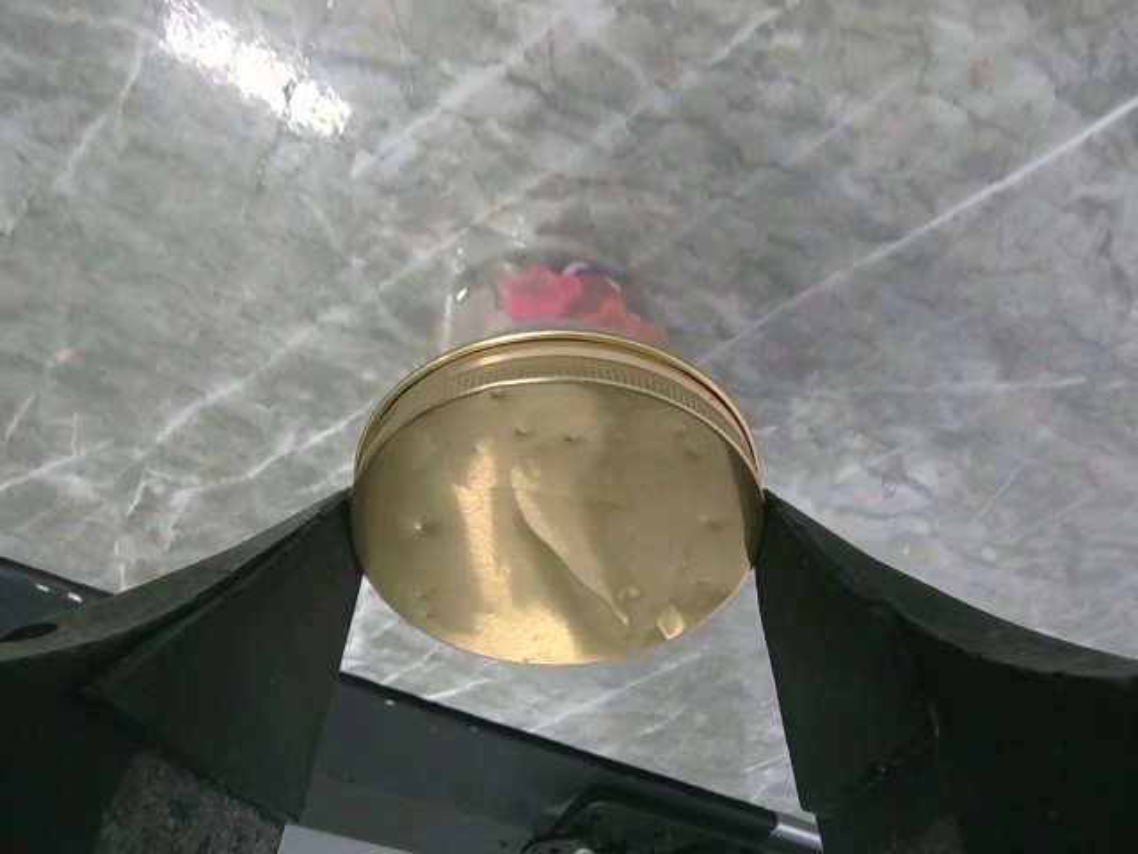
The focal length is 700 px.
> Say the depth of the round gold metal lid. I need it in mm. Roughly is fine. Format: JSON
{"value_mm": 128}
> will need to grip the round gold metal lid, how wide is it
I need it in mm. Roughly is fine. Format: JSON
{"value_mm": 77}
